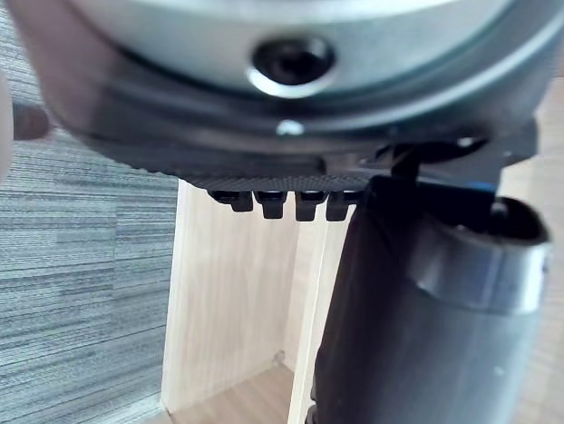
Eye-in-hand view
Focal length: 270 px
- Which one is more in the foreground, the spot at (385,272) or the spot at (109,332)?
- the spot at (385,272)
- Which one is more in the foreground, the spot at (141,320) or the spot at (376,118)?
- the spot at (376,118)
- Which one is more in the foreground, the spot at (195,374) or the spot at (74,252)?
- the spot at (74,252)
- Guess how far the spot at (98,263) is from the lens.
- about 572 mm
